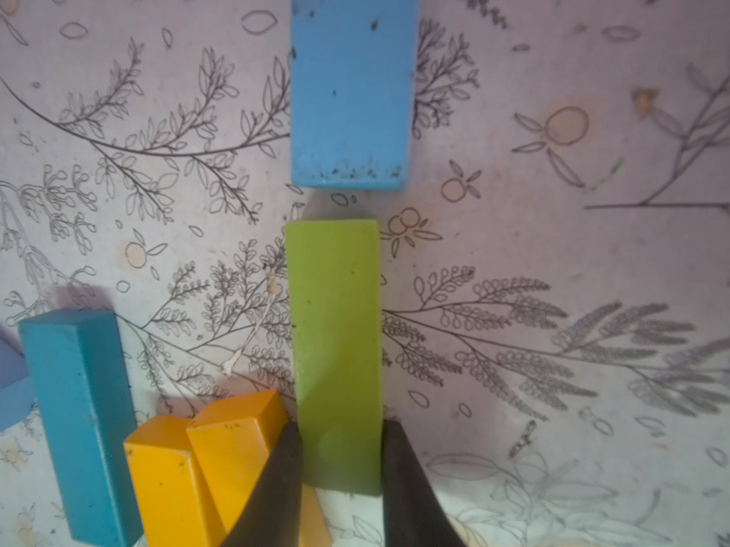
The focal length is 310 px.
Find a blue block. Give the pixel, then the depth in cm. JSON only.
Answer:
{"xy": [351, 94], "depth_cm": 6.8}

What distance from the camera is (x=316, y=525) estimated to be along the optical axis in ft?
0.35

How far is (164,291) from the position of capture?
105 millimetres

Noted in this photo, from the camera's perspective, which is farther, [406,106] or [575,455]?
[575,455]

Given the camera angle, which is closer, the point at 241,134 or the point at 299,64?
the point at 299,64

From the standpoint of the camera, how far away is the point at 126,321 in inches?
4.36

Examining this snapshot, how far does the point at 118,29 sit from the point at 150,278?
0.246 ft

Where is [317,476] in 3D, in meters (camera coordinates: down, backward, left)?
(0.055, -0.090, 0.014)

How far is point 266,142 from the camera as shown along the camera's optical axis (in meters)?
0.09

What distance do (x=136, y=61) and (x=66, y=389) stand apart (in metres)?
0.11

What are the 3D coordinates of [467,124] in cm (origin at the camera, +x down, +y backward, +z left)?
(-3.5, -7.9, -2.5)

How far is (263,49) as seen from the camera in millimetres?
84

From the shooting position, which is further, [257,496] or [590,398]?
[590,398]

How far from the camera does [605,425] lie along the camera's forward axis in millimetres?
88

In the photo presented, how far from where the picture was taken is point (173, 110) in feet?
0.30

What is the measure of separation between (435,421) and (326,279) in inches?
2.14

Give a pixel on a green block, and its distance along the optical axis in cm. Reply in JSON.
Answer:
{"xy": [335, 331], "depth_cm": 8.1}

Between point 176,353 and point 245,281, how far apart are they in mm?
41

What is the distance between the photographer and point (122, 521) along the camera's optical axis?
11.5 cm
